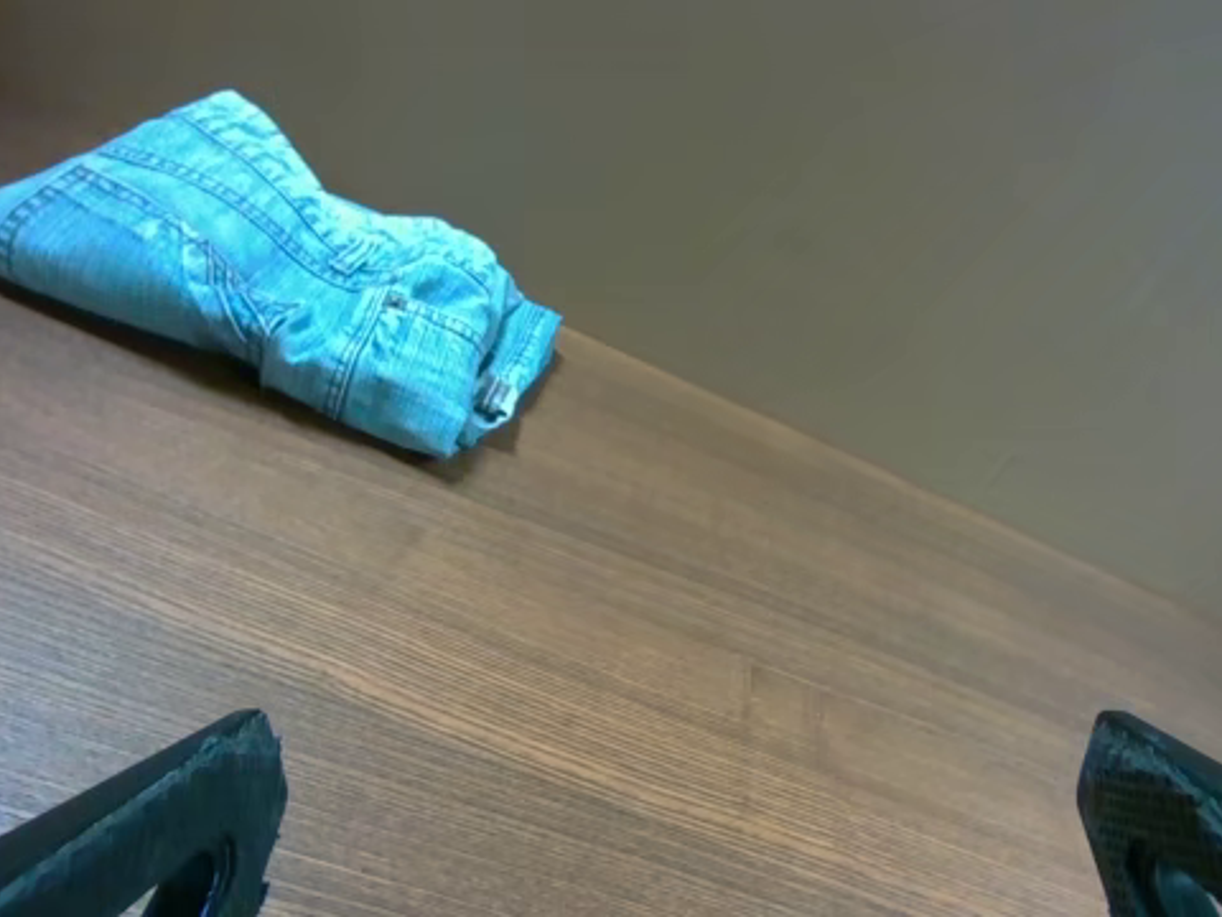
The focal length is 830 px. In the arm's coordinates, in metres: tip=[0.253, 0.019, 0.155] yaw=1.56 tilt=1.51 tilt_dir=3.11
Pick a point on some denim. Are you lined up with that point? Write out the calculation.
Denim: pixel (182, 230)
Going straight down, the gripper lands: below the picture
Offset right in the picture ~ -0.207 m
Offset up in the picture ~ 0.319 m
Picture right, in the arm's axes = (cos(yaw), sin(yaw)) = (cos(1.56), sin(1.56)) = (0.011, 1.000)
Picture up, in the arm's axes = (-sin(yaw), cos(yaw)) = (-1.000, 0.011)
Move = offset right * picture right + offset up * picture up = -0.207 * (0.011, 1.000) + 0.319 * (-1.000, 0.011) = (-0.321, -0.203) m
New position = tip + move = (0.253, 0.019) + (-0.321, -0.203) = (-0.068, -0.184) m
Distance to move = sqrt((-0.321)**2 + (-0.203)**2) = 0.380 m
Lined up (within 0.02 m)? 0.380 >= 0.02, so no
